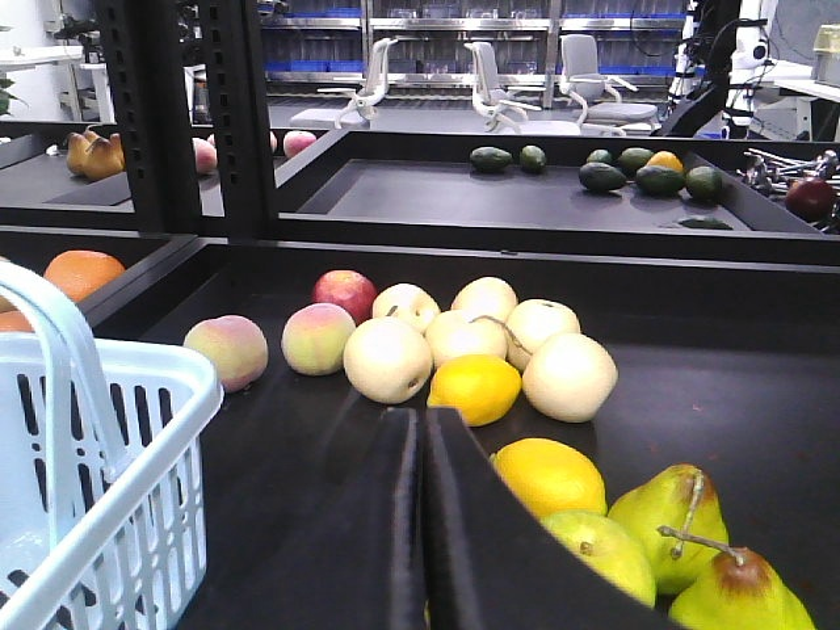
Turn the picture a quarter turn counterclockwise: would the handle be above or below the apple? below
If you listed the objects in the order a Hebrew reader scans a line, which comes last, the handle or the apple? the handle
